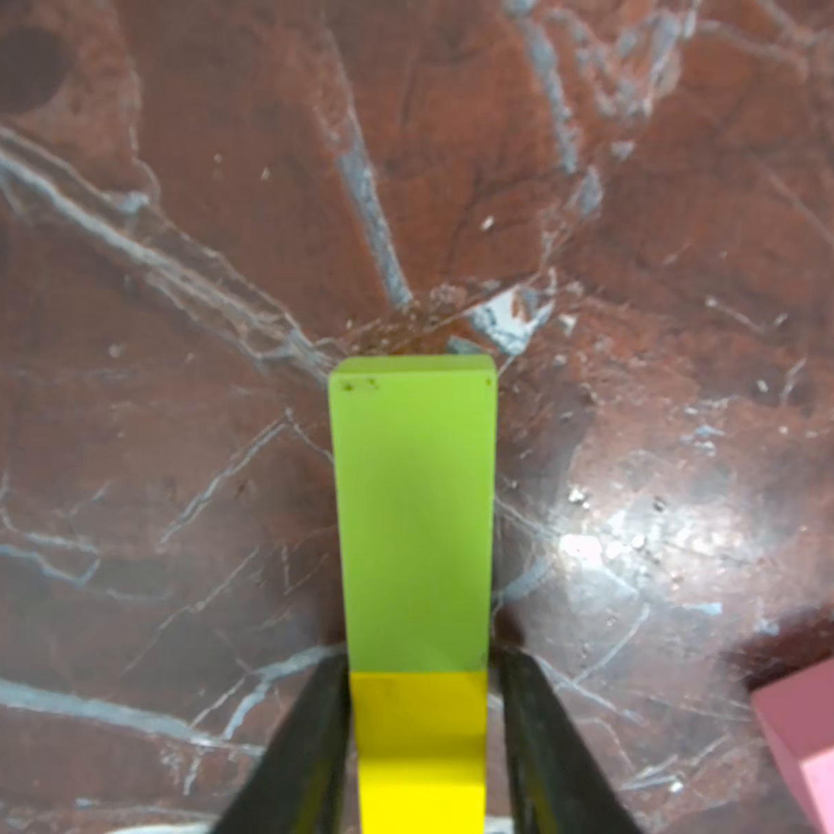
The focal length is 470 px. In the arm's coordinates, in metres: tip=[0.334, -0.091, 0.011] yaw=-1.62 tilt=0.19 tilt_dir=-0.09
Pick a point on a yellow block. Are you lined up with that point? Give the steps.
Yellow block: at (419, 744)
Where the gripper would land: (428, 680)
Gap right in the image: about -0.002 m
Gap up in the image: about -0.003 m
Image right, in the arm's axes = (cos(yaw), sin(yaw)) = (cos(-1.62), sin(-1.62)) = (-0.049, -0.999)
Image up, in the arm's axes = (-sin(yaw), cos(yaw)) = (0.999, -0.049)
Move = gap right * image right + gap up * image up = -0.002 * (-0.049, -0.999) + (-0.003) * (0.999, -0.049) = (-0.003, 0.002) m
Goal = tip + move = (0.334, -0.091) + (-0.003, 0.002) = (0.331, -0.089) m
Length of the move = sqrt((-0.003)^2 + 0.002^2) = 0.004 m
Lined up (within 0.02 m)? 0.004 < 0.02, so yes
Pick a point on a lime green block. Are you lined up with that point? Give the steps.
Lime green block: at (413, 511)
Where the gripper would land: (428, 680)
Gap right in the image: about -0.002 m
Gap up in the image: about 0.041 m
Image right, in the arm's axes = (cos(yaw), sin(yaw)) = (cos(-1.62), sin(-1.62)) = (-0.049, -0.999)
Image up, in the arm's axes = (-sin(yaw), cos(yaw)) = (0.999, -0.049)
Move = gap right * image right + gap up * image up = -0.002 * (-0.049, -0.999) + 0.041 * (0.999, -0.049) = (0.041, 0.000) m
Goal = tip + move = (0.334, -0.091) + (0.041, 0.000) = (0.375, -0.091) m
Length of the move = sqrt(0.041^2 + 0.000^2) = 0.041 m
Lined up (within 0.02 m)? 0.041 >= 0.02, so no
